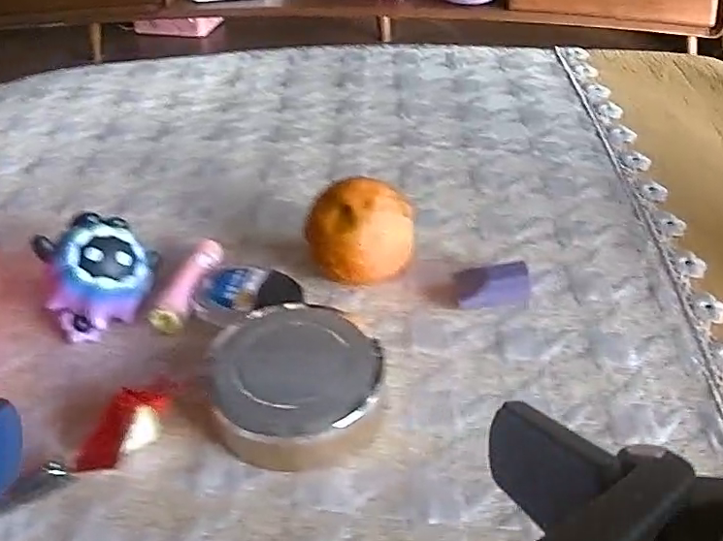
Question: Moving the blue-pink toy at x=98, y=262 toward the purple block at x=503, y=283: is that a move to the left or to the right in this view?
Answer: Right

Question: Looking at this image, is the blue-pink toy narrow enough for a gripper whose fingers open to 0.02 m? (Y/N)
Answer: N

Question: Going by the photo, to move the purple block at x=503, y=283 to where the pink tube is, would you go right or left?
Answer: Left

